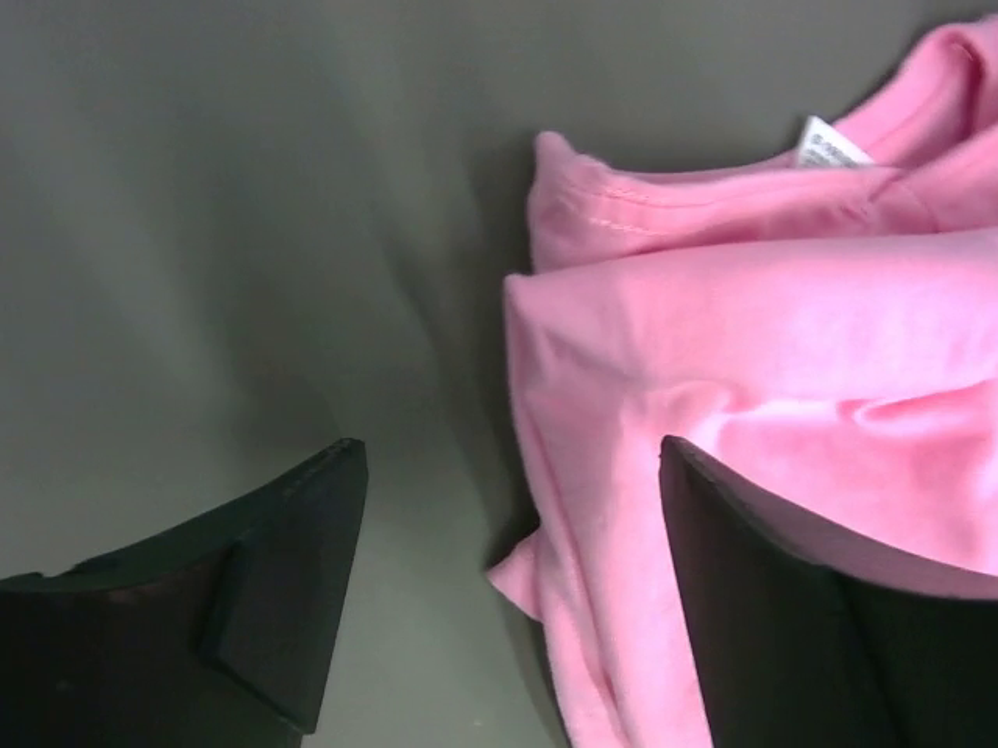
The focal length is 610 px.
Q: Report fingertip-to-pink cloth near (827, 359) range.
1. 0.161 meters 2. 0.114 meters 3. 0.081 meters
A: 3
